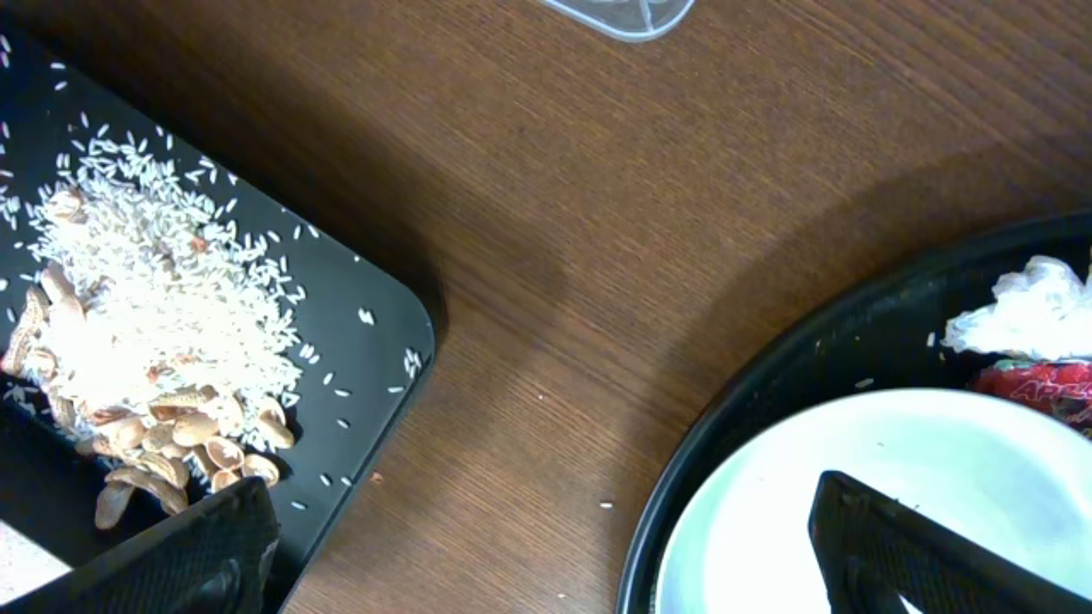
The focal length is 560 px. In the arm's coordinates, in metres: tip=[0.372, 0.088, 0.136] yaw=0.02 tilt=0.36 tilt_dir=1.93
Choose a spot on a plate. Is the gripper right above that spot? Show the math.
Plate: pixel (980, 463)
Where the gripper would land: (587, 348)
Gap right in the picture: about 0.156 m
Gap up in the picture: about -0.040 m
Picture right, in the arm's axes = (cos(yaw), sin(yaw)) = (cos(0.02), sin(0.02)) = (1.000, 0.020)
Picture up, in the arm's axes = (-sin(yaw), cos(yaw)) = (-0.020, 1.000)
Move = gap right * picture right + gap up * picture up = 0.156 * (1.000, 0.020) + (-0.040) * (-0.020, 1.000) = (0.157, -0.037) m
New position = tip + move = (0.372, 0.088) + (0.157, -0.037) = (0.529, 0.051) m
Distance to move = sqrt(0.157^2 + (-0.037)^2) = 0.161 m
Lined up (within 0.02 m)? 0.161 >= 0.02, so no
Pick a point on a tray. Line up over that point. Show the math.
Tray: pixel (859, 341)
Where the gripper would land: (587, 348)
Gap right in the picture: about 0.107 m
Gap up in the picture: about 0.007 m
Picture right, in the arm's axes = (cos(yaw), sin(yaw)) = (cos(0.02), sin(0.02)) = (1.000, 0.020)
Picture up, in the arm's axes = (-sin(yaw), cos(yaw)) = (-0.020, 1.000)
Move = gap right * picture right + gap up * picture up = 0.107 * (1.000, 0.020) + 0.007 * (-0.020, 1.000) = (0.107, 0.009) m
New position = tip + move = (0.372, 0.088) + (0.107, 0.009) = (0.479, 0.097) m
Distance to move = sqrt(0.107^2 + 0.009^2) = 0.107 m
Lined up to begin with (within 0.02 m)? 0.107 >= 0.02, so no
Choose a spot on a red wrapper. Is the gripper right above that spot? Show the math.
Red wrapper: pixel (1048, 386)
Where the gripper would land: (587, 348)
Gap right in the picture: about 0.170 m
Gap up in the picture: about -0.005 m
Picture right, in the arm's axes = (cos(yaw), sin(yaw)) = (cos(0.02), sin(0.02)) = (1.000, 0.020)
Picture up, in the arm's axes = (-sin(yaw), cos(yaw)) = (-0.020, 1.000)
Move = gap right * picture right + gap up * picture up = 0.170 * (1.000, 0.020) + (-0.005) * (-0.020, 1.000) = (0.170, -0.002) m
New position = tip + move = (0.372, 0.088) + (0.170, -0.002) = (0.542, 0.086) m
Distance to move = sqrt(0.170^2 + (-0.002)^2) = 0.170 m
Lined up (within 0.02 m)? 0.170 >= 0.02, so no
